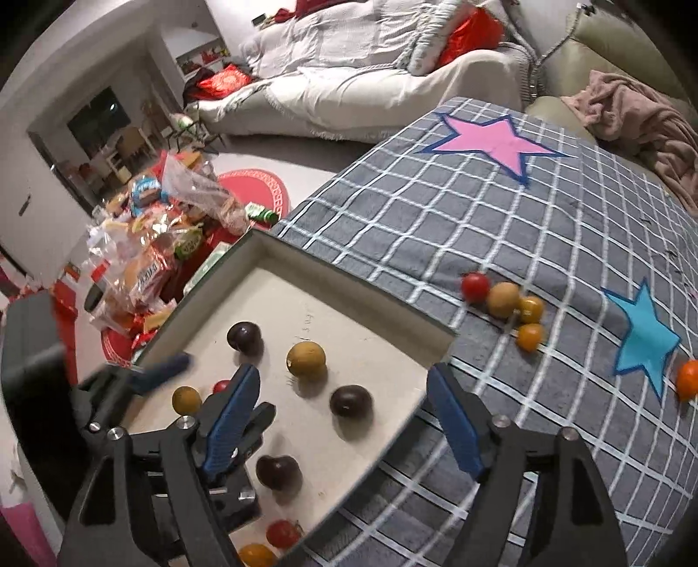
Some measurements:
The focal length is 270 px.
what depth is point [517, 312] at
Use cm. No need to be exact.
18
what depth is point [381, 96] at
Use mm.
822
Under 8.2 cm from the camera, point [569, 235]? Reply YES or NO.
NO
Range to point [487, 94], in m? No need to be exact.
0.54
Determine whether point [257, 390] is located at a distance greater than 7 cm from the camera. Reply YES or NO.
YES
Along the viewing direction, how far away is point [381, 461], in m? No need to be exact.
0.15
